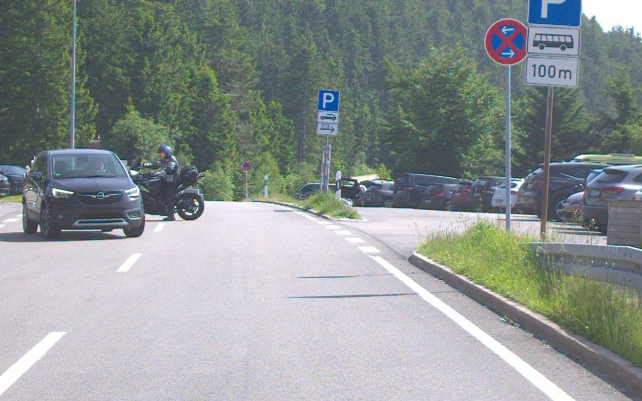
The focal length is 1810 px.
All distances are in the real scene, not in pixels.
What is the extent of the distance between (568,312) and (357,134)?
117 ft

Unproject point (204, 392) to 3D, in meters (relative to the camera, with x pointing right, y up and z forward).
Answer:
(-0.73, -1.20, 11.45)

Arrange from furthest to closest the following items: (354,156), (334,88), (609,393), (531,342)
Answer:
(334,88) > (354,156) > (531,342) > (609,393)

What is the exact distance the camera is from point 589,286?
16135 millimetres

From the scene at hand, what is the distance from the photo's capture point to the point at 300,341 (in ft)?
47.6

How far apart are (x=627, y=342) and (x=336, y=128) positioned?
125ft

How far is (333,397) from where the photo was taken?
37.2ft

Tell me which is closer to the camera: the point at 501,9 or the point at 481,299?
the point at 481,299

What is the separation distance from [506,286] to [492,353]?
458 centimetres

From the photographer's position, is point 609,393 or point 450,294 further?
point 450,294

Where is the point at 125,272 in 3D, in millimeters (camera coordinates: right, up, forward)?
(-2472, -896, 22879)

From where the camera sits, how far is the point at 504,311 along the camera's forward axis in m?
17.3

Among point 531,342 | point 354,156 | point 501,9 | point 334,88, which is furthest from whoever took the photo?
point 334,88

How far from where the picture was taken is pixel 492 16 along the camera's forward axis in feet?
75.8

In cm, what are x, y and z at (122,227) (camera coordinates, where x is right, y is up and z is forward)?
(-348, -47, 3190)

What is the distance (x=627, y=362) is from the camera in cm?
1223

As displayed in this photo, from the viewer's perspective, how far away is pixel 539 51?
23.0 m

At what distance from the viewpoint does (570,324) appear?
14.8 meters

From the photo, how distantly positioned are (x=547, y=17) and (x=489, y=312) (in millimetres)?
4360

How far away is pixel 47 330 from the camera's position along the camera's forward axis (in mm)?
15479

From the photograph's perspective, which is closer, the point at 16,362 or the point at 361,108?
the point at 16,362

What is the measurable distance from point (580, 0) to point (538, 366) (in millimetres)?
8029

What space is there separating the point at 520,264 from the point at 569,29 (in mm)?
2796
